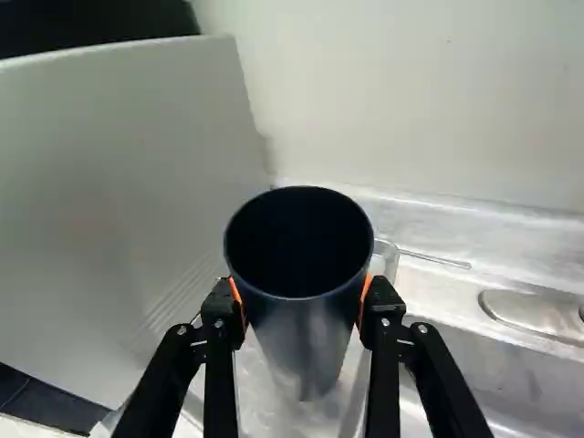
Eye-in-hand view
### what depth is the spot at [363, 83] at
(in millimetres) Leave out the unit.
300

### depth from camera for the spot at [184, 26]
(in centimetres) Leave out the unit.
24.2

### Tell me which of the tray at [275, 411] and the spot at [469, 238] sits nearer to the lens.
tray at [275, 411]

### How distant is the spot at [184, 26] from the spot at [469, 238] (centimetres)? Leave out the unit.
47.4

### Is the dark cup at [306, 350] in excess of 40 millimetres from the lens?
yes

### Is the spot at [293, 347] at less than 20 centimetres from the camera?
yes

